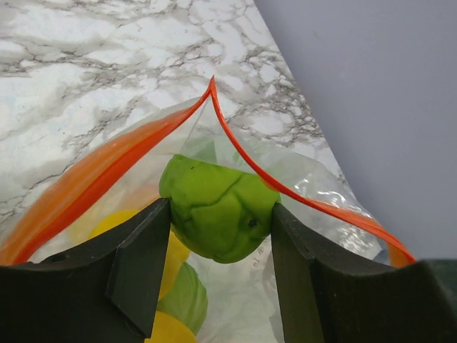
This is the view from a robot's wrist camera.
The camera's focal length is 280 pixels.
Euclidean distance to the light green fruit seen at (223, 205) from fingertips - 23 millimeters
